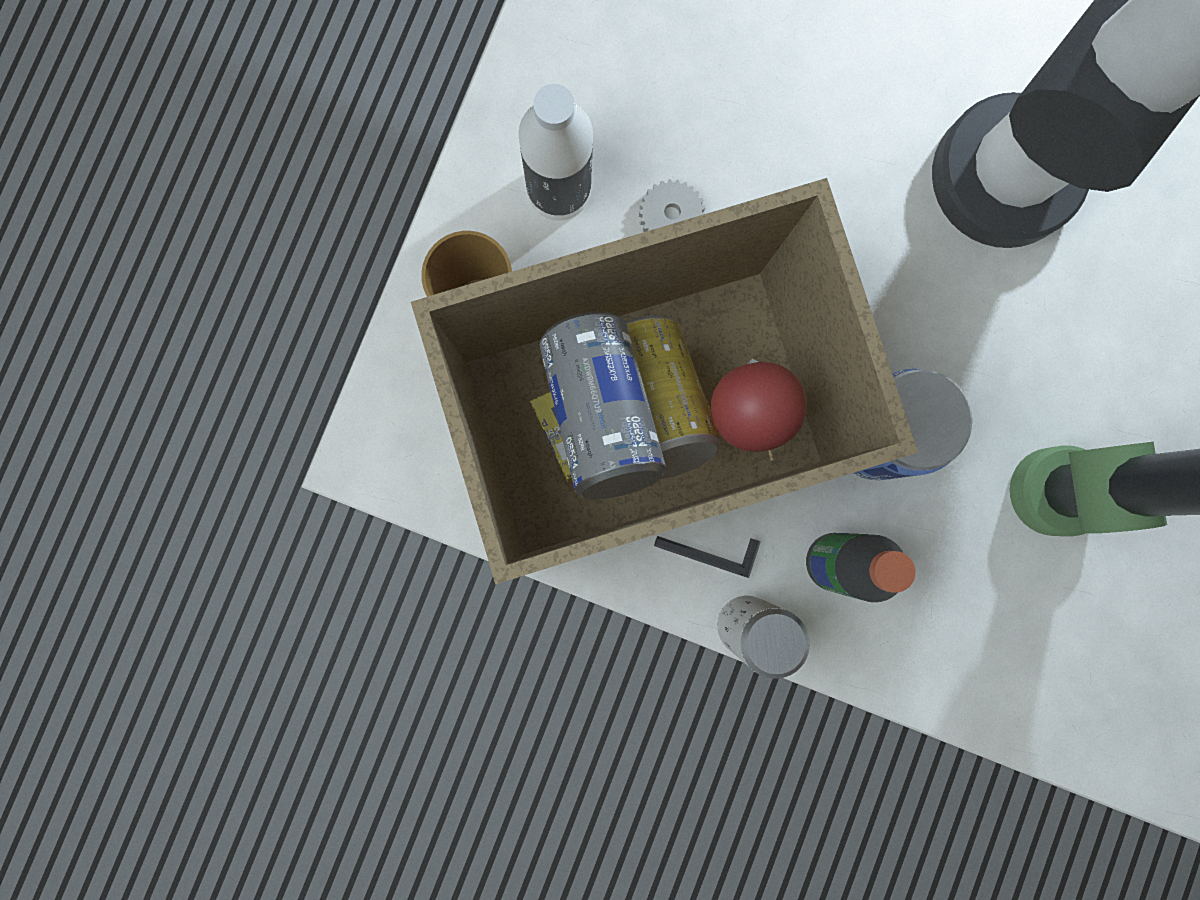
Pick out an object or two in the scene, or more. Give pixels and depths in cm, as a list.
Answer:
- hex key (712, 558): 86.9 cm

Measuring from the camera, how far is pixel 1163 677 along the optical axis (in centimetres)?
87.9

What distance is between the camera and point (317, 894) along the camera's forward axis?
1504 mm

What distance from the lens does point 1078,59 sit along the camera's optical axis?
679 mm

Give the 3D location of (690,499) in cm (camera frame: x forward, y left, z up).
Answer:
(87.8, -8.1, -4.4)

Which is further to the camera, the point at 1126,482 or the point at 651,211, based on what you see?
the point at 651,211

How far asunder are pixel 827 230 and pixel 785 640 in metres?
0.303

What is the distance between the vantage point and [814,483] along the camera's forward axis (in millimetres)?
663

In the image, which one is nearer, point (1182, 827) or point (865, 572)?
point (865, 572)

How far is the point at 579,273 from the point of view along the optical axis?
68.9 cm

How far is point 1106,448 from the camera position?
757mm

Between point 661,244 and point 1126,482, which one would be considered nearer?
point 661,244

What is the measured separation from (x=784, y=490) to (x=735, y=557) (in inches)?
8.91

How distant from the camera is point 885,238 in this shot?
90.2cm

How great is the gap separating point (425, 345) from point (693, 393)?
0.666ft

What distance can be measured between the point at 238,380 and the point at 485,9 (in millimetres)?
728

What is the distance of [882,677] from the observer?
0.873 meters

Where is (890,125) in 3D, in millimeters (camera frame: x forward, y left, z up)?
(910, -270, 302)
